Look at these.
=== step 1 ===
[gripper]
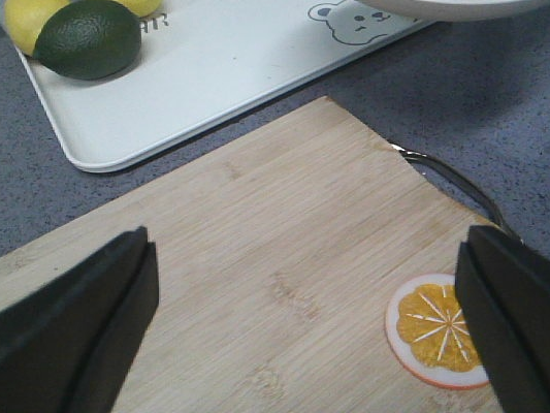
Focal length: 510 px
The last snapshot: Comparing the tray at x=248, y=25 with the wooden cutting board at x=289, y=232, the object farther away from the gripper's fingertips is the tray.
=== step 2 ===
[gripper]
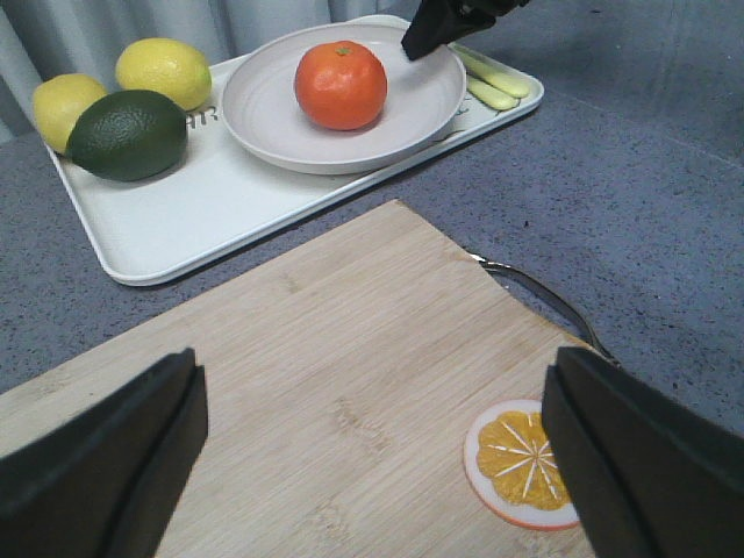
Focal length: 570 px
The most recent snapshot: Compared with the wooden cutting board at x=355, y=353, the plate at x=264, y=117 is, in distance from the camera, farther.
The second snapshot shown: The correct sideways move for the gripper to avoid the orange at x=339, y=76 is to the right.
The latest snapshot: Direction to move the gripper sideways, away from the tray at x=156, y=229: right.
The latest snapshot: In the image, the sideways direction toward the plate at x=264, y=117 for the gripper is left.
